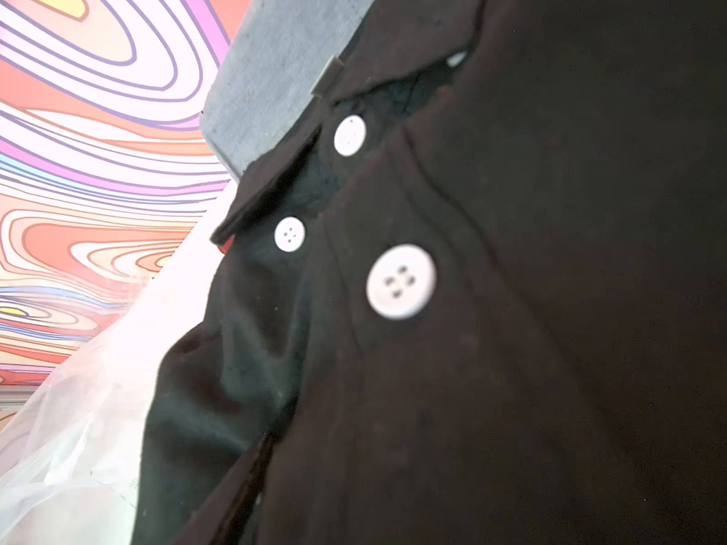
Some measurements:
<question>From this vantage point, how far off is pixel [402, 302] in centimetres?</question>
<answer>Approximately 6.1 cm.</answer>
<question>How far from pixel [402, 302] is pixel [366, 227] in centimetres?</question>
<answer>My estimate is 1.9 cm.</answer>
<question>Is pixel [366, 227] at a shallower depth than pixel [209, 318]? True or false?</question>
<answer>true</answer>
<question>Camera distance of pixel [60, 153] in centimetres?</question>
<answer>About 36.0 cm.</answer>
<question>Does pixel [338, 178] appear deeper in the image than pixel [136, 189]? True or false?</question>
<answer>false</answer>
